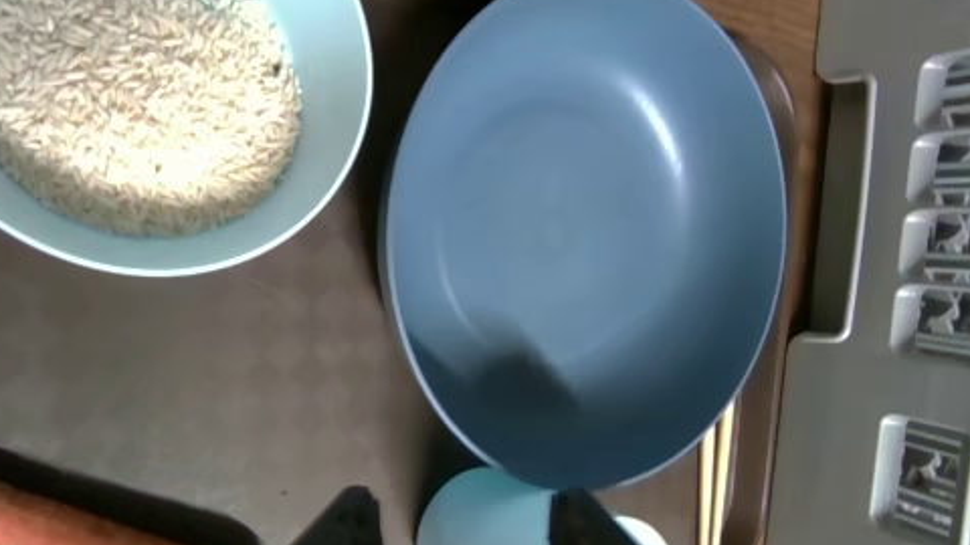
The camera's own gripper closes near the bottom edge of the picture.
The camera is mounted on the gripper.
With respect to the gripper tips, the lateral displacement of the dark brown serving tray near (215, 394) is 3 inches left.
Depth-wise, along the approach, the dark brown serving tray near (215, 394) lies in front of the fingers by 5 inches.
